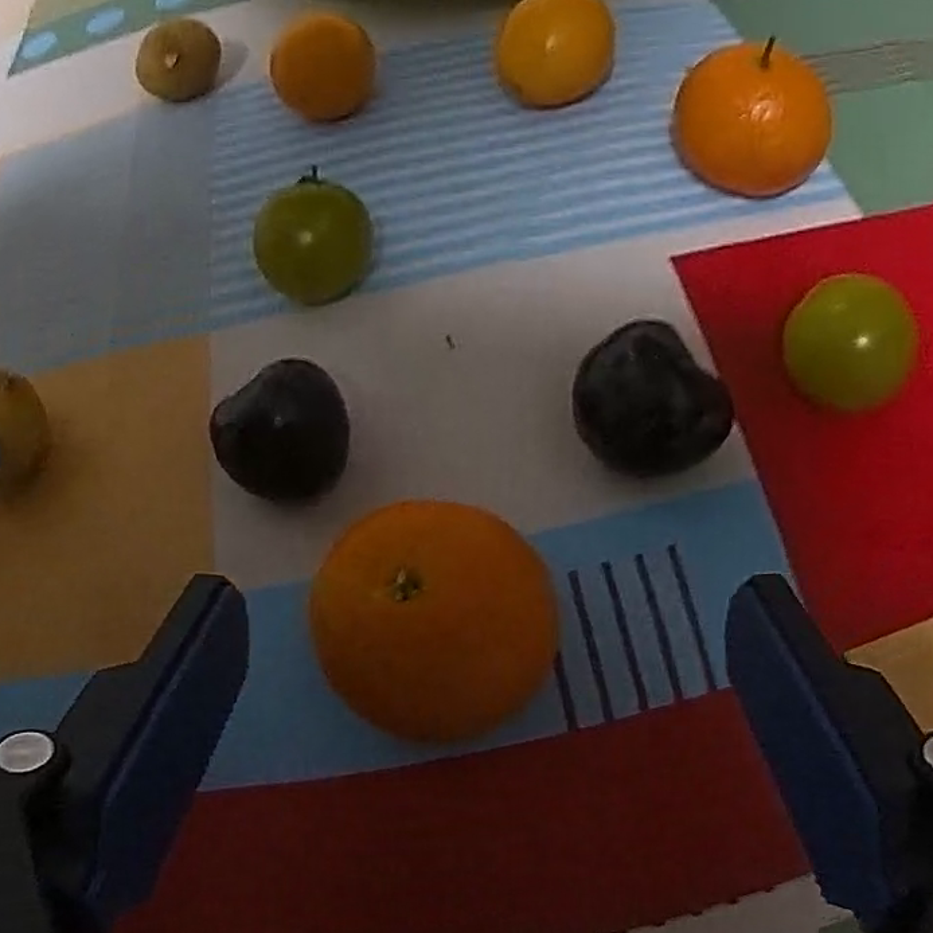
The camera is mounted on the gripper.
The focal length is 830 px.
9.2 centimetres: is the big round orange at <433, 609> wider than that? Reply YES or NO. NO
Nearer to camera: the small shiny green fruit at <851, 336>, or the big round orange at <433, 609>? The big round orange
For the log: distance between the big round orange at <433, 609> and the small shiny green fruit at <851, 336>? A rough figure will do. Around 10 centimetres
